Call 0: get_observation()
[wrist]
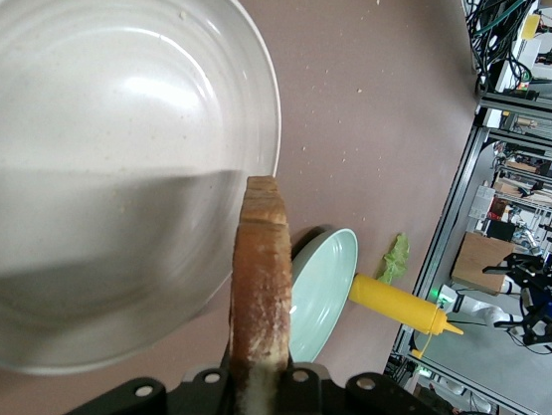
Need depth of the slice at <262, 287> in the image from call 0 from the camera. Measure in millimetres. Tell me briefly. 113 mm from the camera.
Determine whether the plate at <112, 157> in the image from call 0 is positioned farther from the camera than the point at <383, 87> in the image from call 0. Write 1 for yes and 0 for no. 0
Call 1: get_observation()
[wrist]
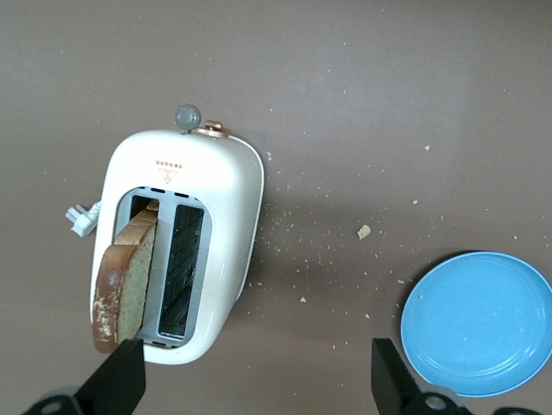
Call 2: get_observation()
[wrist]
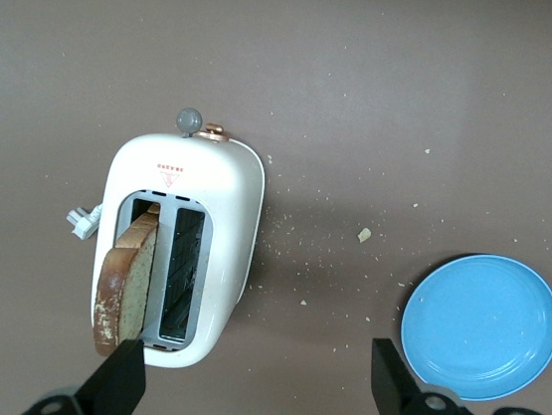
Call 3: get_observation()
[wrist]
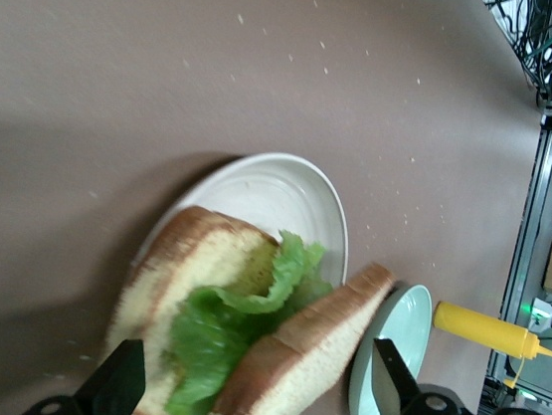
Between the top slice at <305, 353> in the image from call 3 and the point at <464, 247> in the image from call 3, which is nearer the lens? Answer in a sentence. The closer one is the top slice at <305, 353> in the image from call 3.
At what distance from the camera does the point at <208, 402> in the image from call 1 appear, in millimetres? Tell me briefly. That's 558 mm.
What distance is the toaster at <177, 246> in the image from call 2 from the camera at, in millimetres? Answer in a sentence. The camera is 371 mm from the toaster at <177, 246> in the image from call 2.
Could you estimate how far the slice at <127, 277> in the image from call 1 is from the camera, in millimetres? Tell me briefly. Depth: 296 mm.
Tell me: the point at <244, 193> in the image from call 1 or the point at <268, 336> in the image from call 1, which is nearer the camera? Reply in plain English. Should be the point at <244, 193> in the image from call 1.
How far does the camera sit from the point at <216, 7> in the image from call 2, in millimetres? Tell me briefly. Its depth is about 469 mm.
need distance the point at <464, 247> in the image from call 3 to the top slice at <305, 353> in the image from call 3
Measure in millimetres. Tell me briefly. Best guess: 660 mm.
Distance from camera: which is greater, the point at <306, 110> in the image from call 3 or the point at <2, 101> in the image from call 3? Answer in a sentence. That would be the point at <306, 110> in the image from call 3.
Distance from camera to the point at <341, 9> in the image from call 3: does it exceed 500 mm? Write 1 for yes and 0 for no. 0
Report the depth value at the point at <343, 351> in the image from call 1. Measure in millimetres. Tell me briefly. About 528 mm from the camera.
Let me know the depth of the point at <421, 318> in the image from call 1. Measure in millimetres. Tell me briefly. That's 505 mm.
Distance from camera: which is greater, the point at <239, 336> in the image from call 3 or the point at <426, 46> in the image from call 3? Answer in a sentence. The point at <426, 46> in the image from call 3 is the farther one.
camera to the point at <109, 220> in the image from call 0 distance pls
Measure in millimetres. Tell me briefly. About 199 mm.
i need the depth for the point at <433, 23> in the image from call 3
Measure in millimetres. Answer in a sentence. The camera is 433 mm from the point at <433, 23> in the image from call 3.
